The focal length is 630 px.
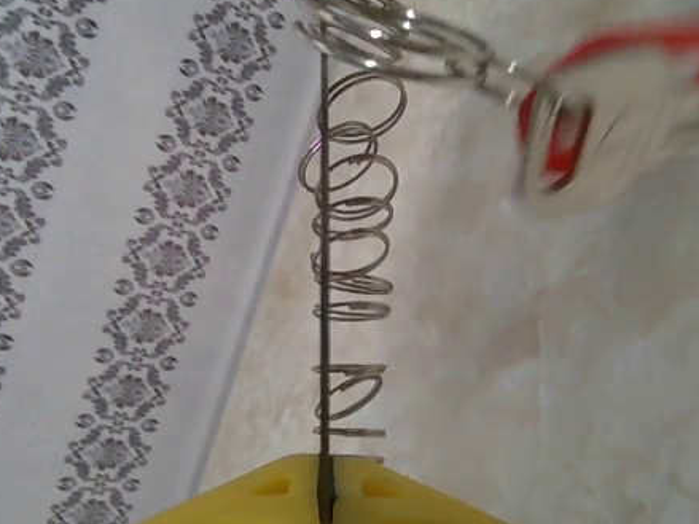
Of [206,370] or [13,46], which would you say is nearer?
[13,46]

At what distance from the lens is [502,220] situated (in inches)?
12.80

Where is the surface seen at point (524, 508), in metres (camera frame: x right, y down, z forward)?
(0.078, 0.110, 0.281)

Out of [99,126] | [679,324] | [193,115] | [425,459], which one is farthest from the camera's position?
[193,115]

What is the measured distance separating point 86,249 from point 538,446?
0.36 m

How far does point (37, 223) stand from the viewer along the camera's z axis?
45.0cm

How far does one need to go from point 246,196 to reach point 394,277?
0.19m

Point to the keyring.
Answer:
(365, 284)

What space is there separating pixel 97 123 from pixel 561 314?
0.35 meters

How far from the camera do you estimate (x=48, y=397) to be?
0.49 metres

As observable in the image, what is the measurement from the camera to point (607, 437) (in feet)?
0.84

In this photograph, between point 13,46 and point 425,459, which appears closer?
point 425,459

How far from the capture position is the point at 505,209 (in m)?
0.32

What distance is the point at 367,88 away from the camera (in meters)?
0.45

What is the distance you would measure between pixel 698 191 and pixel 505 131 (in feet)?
0.36

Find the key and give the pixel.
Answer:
(628, 89)

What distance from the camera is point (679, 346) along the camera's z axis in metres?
0.24

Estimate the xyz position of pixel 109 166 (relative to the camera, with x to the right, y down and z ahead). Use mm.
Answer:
(-182, -72, 465)

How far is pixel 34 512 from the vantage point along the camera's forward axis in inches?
20.14
